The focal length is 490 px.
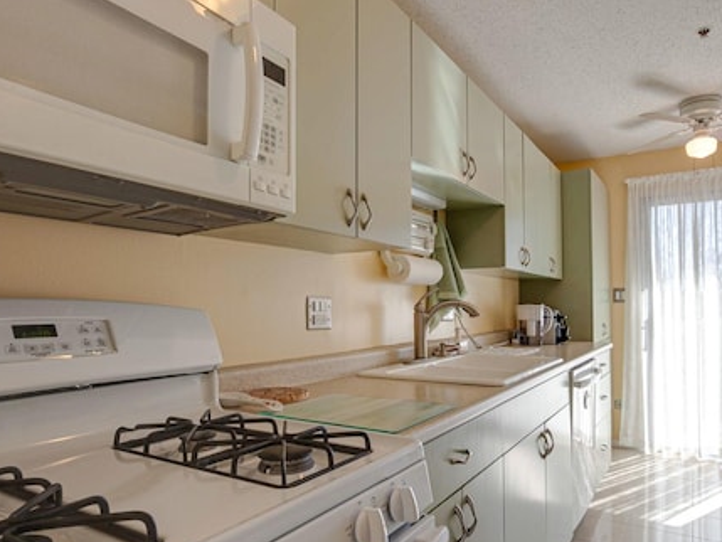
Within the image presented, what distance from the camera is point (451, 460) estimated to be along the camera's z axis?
43.2 inches

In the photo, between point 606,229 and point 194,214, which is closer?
point 194,214

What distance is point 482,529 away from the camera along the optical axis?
4.04 feet

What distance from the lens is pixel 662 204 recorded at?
3592mm

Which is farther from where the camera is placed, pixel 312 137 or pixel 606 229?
pixel 606 229

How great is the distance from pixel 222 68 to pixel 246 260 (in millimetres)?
631

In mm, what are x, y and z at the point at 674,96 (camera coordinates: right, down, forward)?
(1832, -1016, 2771)

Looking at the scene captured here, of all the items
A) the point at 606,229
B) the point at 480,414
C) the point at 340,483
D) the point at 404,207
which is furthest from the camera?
the point at 606,229

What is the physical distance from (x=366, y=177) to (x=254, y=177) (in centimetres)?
53

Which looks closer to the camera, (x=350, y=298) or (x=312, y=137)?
(x=312, y=137)

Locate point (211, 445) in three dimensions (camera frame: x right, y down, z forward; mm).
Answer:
(-238, 283, 813)

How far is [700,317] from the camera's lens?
337 cm

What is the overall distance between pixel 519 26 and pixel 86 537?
234 centimetres

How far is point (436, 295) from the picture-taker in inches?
87.3

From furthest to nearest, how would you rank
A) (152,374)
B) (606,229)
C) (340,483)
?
(606,229) → (152,374) → (340,483)

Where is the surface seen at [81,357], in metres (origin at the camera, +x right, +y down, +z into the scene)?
(-0.50, 0.16, 0.94)

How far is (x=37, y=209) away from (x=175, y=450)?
52cm

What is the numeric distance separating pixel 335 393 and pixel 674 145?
3.53 m

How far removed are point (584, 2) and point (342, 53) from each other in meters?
1.24

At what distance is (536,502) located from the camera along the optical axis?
5.34ft

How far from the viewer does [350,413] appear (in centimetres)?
114

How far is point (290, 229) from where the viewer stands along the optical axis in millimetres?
1259

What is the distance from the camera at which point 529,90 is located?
9.14 feet
